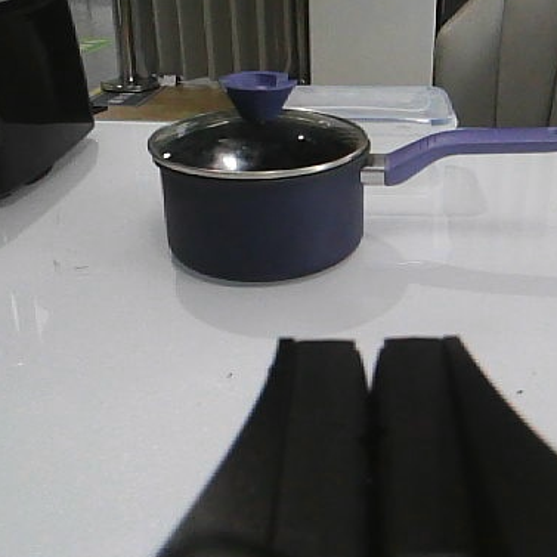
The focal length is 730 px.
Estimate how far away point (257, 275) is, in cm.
54.1
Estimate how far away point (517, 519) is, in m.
0.074
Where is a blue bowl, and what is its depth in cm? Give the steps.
Location: (257, 93)
Endpoints: (258, 71), (258, 123)
Apparent size = 123 - 71 = 52 px
Physical size ≈ 4.2 cm
Distance = focal length * physical size / apparent size = 730 * 4.2 / 52 = 59.0 cm
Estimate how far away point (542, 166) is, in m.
0.793
